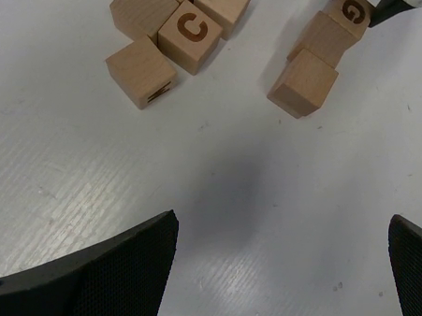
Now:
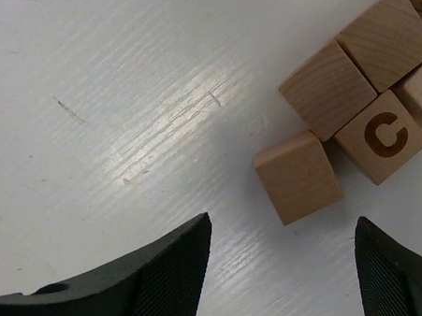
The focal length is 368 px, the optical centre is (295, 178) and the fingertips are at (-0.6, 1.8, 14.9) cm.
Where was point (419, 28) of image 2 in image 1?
out of view
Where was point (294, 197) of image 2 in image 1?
[140, 77]
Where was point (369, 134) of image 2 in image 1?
[180, 27]
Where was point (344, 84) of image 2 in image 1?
out of view
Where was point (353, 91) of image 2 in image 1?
[162, 2]
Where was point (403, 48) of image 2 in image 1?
out of view
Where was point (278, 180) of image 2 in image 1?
[125, 66]
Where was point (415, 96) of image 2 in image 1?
[204, 2]
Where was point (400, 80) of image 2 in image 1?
out of view
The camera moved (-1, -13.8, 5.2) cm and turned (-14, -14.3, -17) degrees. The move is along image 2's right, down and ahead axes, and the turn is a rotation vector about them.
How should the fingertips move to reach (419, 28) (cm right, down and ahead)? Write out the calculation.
In image 1: out of view, so can't triangulate
Estimated depth ≈ 14.4 cm
Right of the camera = (x − centre x) × depth / focal length = (419 − 295) × 14.4 / 368 = 4.9 cm
Down from the camera = (y − centre y) × depth / focal length = (28 − 178) × 14.4 / 368 = -5.9 cm
Offset = (right, down, depth) − fingertips = (4.9, -5.9, 14.4) − (-0.6, 1.8, 14.9) = (5.5, -7.7, -0.5) cm
Between the fingers? no
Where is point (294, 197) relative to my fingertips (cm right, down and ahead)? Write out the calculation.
In image 1: (140, 77)
Lens distortion: small
Corrected for the turn = (140, 77) rotated by (14, 14.3, 17) degrees = (278, -49)
Disparity in y = -49 − 197 = -246 px
Pixels from centre = -49 − 178 = -227 px
Depth = (focal length × move down − pixels from centre × move ahead) / disparity = (368 × (-13.8) − (-227) × 5.2) / (-246) = (-5078.4 − (-1180.4)) / (-246) = -3898 / (-246) = 15.8 cm
Right of the camera = (x − centre x) × depth / focal length = (294 − 295) × 15.8 / 368 = 0.0 cm
Down from the camera = (y − centre y) × depth / focal length = (197 − 178) × 15.8 / 368 = 0.8 cm
Offset = (right, down, depth) − fingertips = (0.0, 0.8, 15.8) − (-0.6, 1.8, 14.9) = (0.6, -1.0, 0.9) cm
Between the fingers? maybe
